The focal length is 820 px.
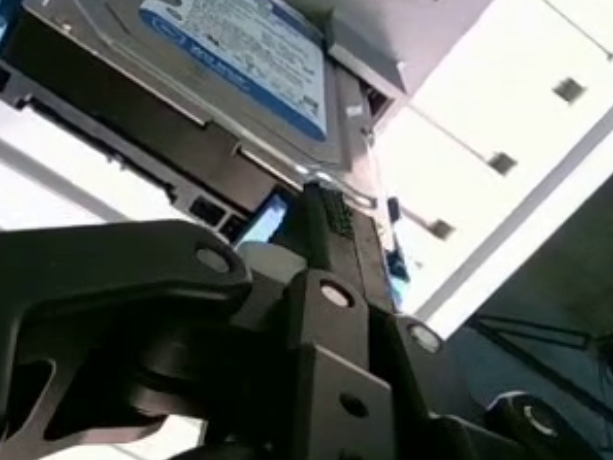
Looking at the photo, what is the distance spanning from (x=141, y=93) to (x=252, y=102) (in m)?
0.035

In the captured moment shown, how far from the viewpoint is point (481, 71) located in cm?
33.7

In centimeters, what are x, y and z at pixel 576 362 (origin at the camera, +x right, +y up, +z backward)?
(44.1, -21.7, -134.2)

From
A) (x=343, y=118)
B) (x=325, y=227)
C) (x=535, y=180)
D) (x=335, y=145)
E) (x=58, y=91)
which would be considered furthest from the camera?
(x=535, y=180)

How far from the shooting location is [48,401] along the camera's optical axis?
3.94 inches

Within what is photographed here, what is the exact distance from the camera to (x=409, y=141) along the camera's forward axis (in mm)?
350

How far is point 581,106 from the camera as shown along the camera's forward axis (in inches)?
13.59

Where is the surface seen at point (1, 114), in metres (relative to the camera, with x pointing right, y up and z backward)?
(-0.128, 0.048, -0.341)

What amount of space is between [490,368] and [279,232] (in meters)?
1.280

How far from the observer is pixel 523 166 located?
14.10 inches

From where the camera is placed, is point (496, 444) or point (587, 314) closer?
point (496, 444)

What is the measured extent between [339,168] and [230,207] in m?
0.032

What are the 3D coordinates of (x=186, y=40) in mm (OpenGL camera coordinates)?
(-30, 48, -210)

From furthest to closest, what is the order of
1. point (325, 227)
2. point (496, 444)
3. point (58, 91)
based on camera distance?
point (58, 91) > point (325, 227) > point (496, 444)

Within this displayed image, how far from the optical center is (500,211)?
0.368 metres

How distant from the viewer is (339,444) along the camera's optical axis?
0.087m

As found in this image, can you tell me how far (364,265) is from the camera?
147 mm

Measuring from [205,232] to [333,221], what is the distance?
0.040 metres

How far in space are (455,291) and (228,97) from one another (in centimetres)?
21.8

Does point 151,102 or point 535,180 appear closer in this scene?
point 151,102

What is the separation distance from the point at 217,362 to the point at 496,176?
10.49 inches

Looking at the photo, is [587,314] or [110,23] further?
[587,314]

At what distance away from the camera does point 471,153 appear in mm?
354
